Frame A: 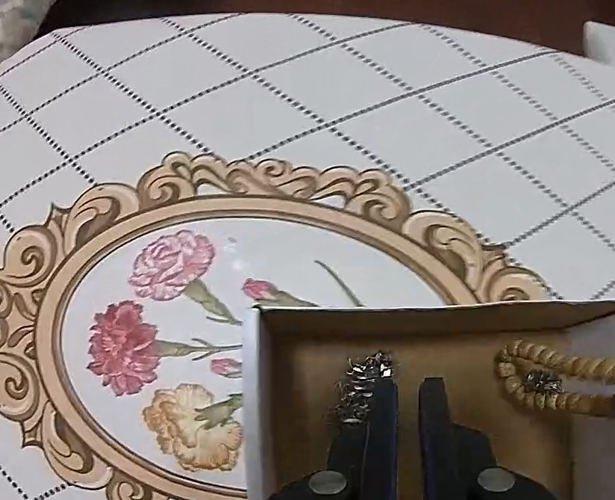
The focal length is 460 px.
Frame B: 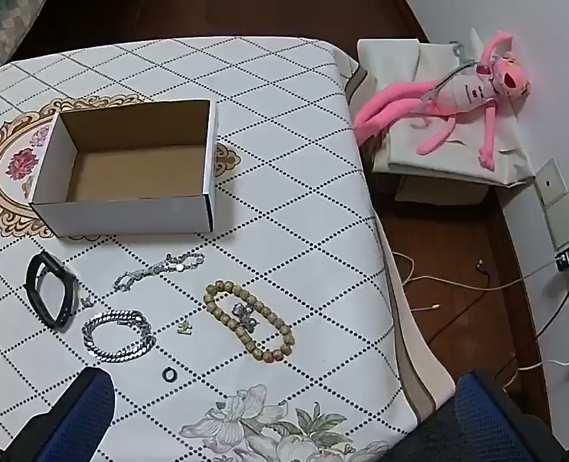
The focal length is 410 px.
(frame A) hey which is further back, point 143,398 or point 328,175 point 328,175
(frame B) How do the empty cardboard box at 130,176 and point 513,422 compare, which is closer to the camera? point 513,422
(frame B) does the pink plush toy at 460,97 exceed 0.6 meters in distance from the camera Yes.
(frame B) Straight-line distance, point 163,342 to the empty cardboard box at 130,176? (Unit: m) 0.193
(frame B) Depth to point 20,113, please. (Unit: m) 0.476
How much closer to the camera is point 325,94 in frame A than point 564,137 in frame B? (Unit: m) 0.378
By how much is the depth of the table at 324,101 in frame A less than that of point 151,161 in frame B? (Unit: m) 0.172
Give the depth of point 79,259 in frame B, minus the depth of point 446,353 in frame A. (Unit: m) 0.157
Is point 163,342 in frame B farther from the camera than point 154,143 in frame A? Yes.
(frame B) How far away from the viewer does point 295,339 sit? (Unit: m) 0.372
